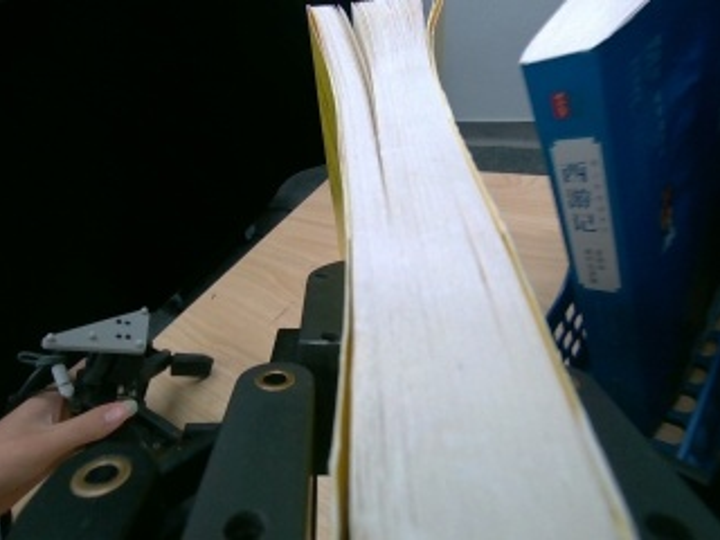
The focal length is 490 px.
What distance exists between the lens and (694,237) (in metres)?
0.283

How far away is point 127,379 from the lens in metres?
0.402

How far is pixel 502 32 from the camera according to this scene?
1.491 metres

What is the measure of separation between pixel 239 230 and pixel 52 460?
4.620ft

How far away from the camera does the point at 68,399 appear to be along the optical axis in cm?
37.8

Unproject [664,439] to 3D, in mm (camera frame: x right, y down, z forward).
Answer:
(185, 104, 301)

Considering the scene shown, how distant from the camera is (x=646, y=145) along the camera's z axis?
214 mm

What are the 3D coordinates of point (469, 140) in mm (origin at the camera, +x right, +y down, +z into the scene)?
(406, -483, 1836)

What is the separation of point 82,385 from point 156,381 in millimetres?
151

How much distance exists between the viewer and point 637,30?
185 mm

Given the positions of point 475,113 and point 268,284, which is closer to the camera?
point 268,284

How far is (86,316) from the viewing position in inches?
53.09

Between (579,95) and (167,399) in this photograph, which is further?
(167,399)

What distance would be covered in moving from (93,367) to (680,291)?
0.410 meters

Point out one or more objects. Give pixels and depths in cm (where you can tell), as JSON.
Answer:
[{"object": "blue book", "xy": [615, 203], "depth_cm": 20.8}, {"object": "pages", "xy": [433, 316]}]

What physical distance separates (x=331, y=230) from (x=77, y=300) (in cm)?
102.0

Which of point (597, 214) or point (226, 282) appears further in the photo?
point (226, 282)

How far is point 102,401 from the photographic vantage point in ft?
1.273
